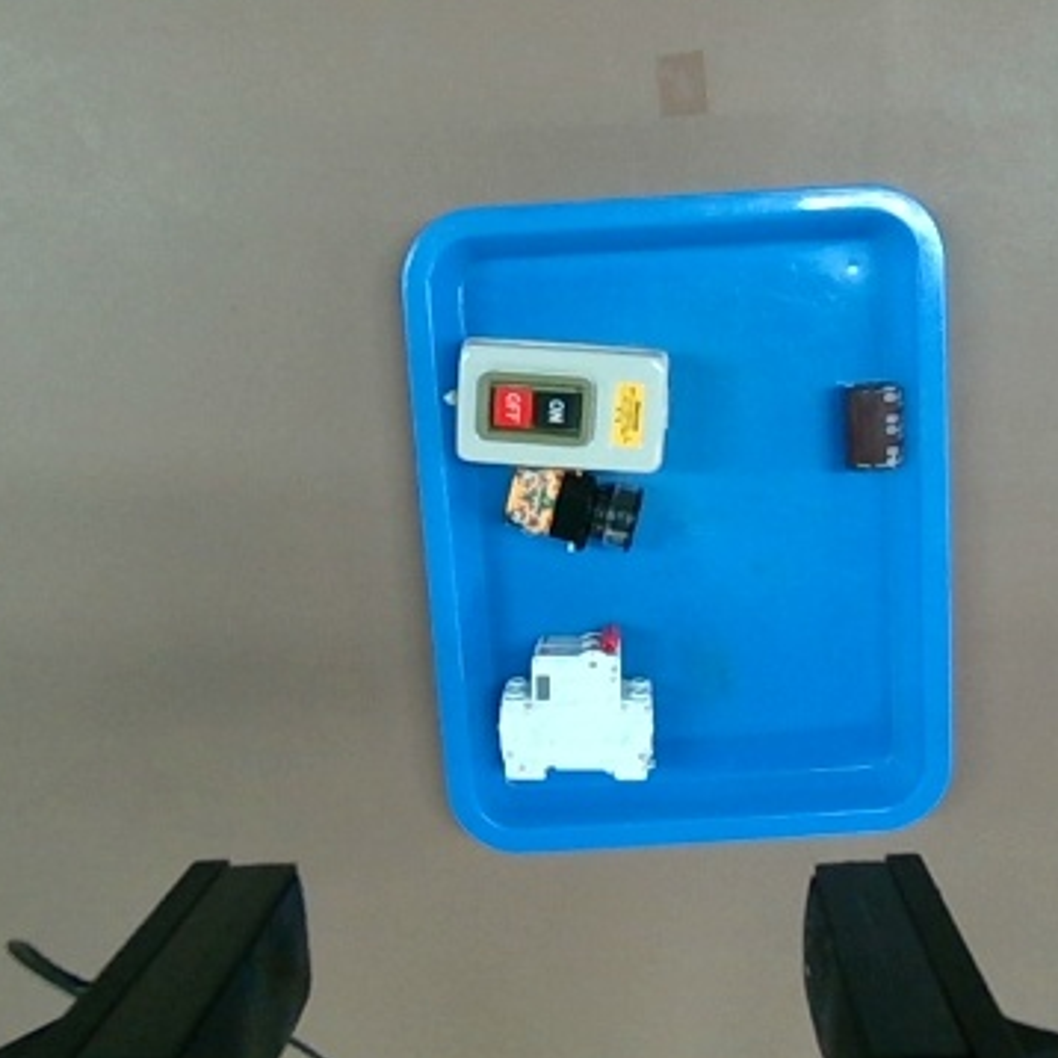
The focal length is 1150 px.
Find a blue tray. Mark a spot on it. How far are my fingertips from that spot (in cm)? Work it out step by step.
Where the fingertips would meet: pixel (557, 921), depth ≈ 16.4 cm
Blue tray: pixel (775, 595), depth ≈ 61.2 cm
Ahead = object depth − fingertip depth = 61.2 − 16.4 = 44.8 cm
Right of the fingertips ≈ 8.8 cm
Down from the fingertips ≈ -0.5 cm
Straight-line distance = √(ahead² + right² + down²) = √(44.8² + 8.8² + (-0.5)²) = 45.7 cm
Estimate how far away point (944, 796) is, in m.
0.633
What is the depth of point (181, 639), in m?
0.616
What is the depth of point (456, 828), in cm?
63.5
